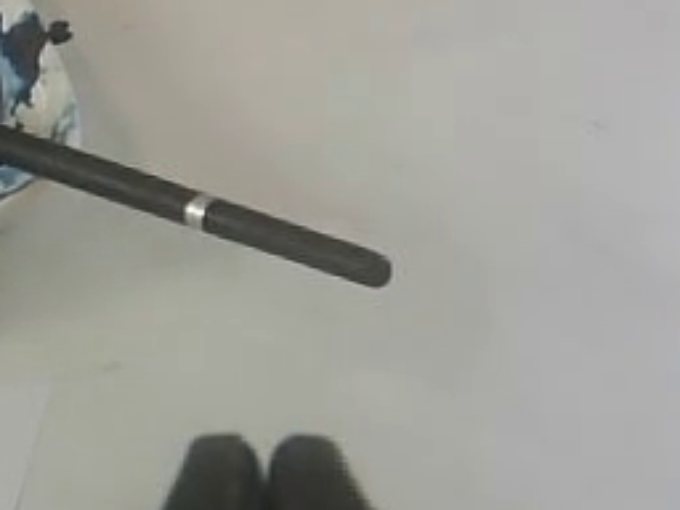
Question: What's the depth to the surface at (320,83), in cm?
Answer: 45.8 cm

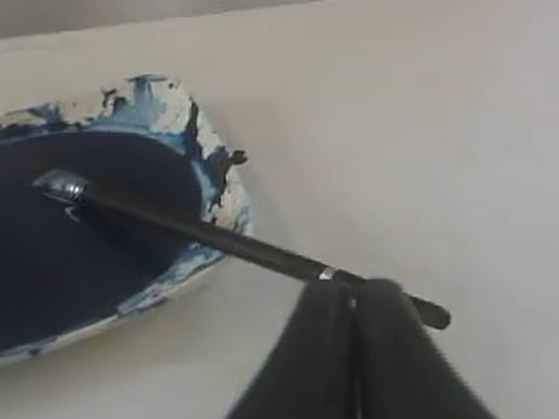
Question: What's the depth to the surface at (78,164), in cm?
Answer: 53.3 cm

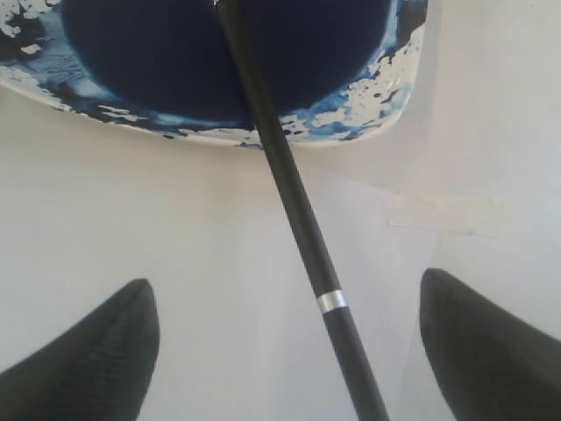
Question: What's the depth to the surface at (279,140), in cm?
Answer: 20.1 cm

